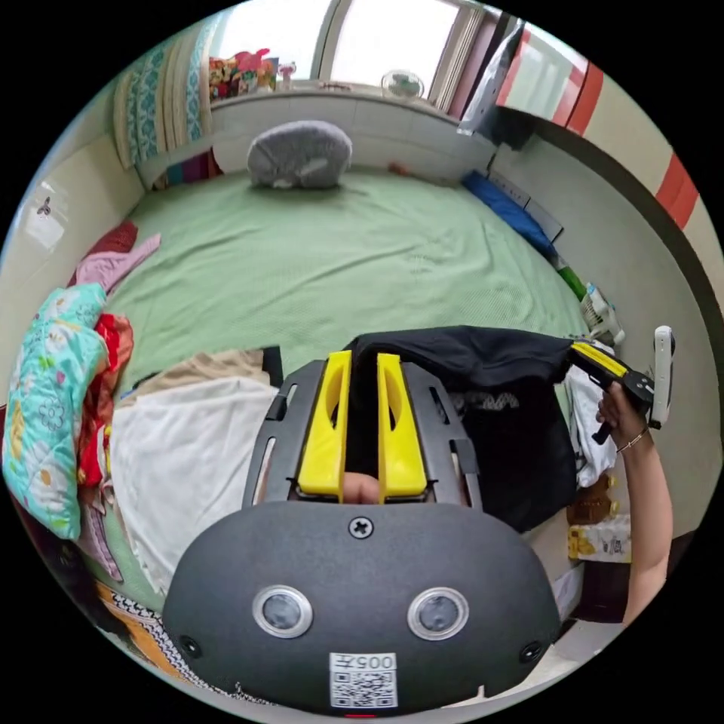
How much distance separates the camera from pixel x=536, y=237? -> approx. 31.0 in
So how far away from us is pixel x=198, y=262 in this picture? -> approx. 17.0 in
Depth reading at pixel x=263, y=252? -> approx. 18.6 in
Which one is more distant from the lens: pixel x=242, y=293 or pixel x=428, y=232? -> pixel x=428, y=232
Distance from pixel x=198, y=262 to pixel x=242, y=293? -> approx. 9.0 in
